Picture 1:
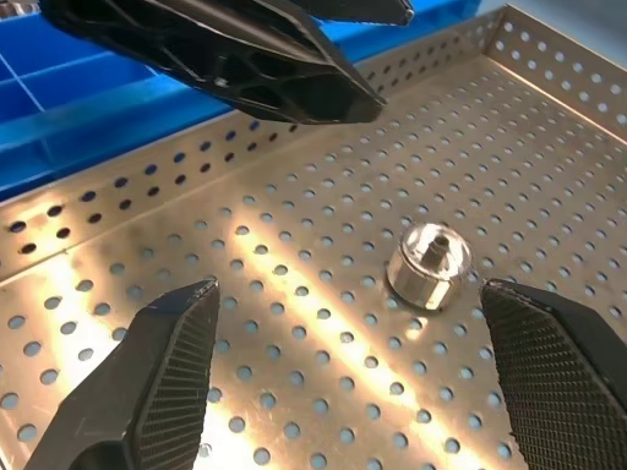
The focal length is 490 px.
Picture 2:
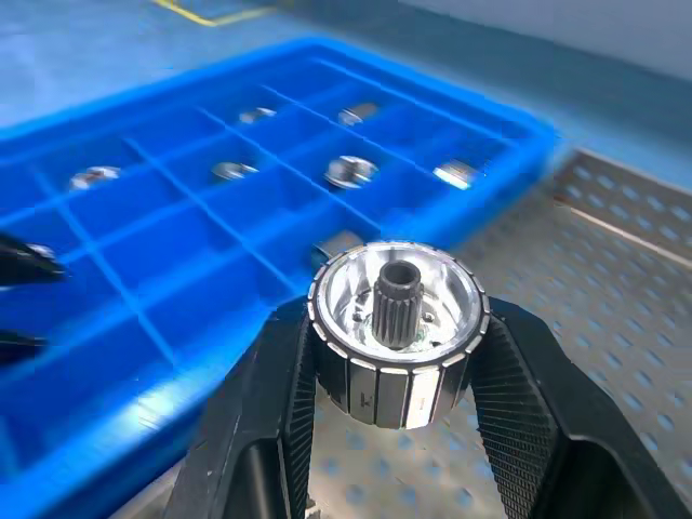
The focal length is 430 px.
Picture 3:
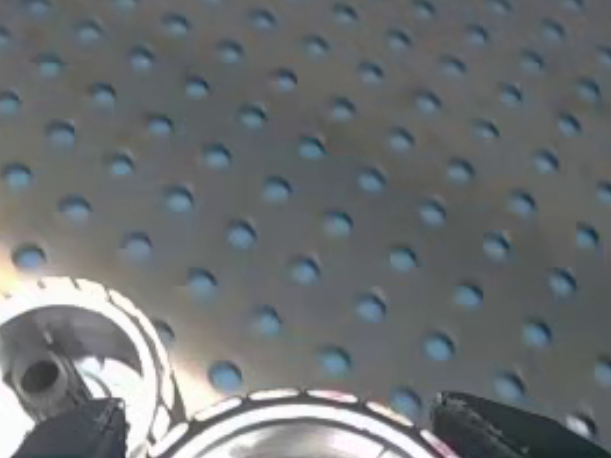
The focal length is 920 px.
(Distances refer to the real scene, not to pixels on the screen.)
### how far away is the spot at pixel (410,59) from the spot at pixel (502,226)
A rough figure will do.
The distance of the spot at pixel (502,226) from the spot at pixel (410,59) is about 2 inches.

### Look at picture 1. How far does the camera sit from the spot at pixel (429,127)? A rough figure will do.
The camera is separated from the spot at pixel (429,127) by 13 inches.

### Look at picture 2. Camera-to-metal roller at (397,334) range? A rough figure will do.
The scene depth at the metal roller at (397,334) is 3 inches.

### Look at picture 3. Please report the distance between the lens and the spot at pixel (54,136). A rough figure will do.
The spot at pixel (54,136) sits 8 inches from the camera.

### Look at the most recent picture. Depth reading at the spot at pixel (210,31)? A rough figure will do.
Relative to the camera, the spot at pixel (210,31) sits at a depth of 9 inches.

